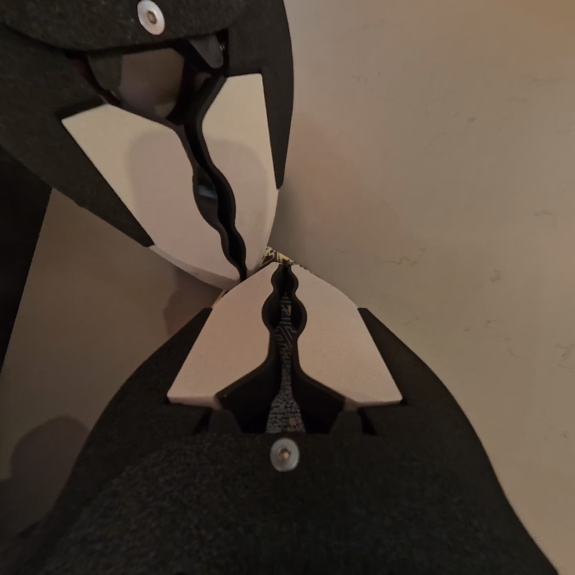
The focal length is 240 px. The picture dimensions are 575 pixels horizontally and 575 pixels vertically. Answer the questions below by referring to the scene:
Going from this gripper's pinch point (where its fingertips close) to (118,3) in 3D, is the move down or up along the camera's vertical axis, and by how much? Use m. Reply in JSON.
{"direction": "up", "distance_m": 0.055}

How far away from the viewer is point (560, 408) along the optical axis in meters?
0.14

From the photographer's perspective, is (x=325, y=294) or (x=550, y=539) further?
(x=550, y=539)

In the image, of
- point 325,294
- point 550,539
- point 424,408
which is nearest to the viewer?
point 424,408

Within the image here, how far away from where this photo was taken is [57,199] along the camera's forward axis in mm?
153

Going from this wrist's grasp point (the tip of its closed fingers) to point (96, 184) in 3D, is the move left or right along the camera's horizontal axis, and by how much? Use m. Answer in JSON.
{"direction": "left", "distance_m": 0.056}

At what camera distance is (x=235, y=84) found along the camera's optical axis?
3.17 inches

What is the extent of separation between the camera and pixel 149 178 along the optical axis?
7.8cm

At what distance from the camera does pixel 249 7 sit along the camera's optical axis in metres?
0.07

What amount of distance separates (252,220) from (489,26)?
7.48 inches

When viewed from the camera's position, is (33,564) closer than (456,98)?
Yes

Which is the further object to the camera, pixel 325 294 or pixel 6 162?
pixel 6 162

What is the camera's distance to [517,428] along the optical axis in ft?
0.45

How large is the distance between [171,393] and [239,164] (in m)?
0.08

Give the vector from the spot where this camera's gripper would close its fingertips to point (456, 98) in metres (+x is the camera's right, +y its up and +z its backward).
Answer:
(0.102, 0.103, -0.002)

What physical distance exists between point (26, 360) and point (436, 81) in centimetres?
30.4

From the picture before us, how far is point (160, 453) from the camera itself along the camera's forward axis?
49 millimetres

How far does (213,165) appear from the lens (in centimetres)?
8.9

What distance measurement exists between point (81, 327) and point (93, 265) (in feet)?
0.13

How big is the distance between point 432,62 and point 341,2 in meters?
0.07

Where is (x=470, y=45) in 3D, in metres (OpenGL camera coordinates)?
(0.110, 0.146, -0.145)

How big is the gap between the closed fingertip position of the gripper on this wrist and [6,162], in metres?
0.18

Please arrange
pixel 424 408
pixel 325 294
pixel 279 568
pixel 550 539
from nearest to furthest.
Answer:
pixel 279 568 < pixel 424 408 < pixel 325 294 < pixel 550 539

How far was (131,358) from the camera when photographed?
14.8 cm

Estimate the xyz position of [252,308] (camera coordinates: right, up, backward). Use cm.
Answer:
(-1.4, -0.8, -9.3)

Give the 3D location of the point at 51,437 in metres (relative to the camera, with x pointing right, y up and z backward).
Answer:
(-0.145, -0.092, -0.148)

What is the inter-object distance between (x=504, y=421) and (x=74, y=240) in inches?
11.02
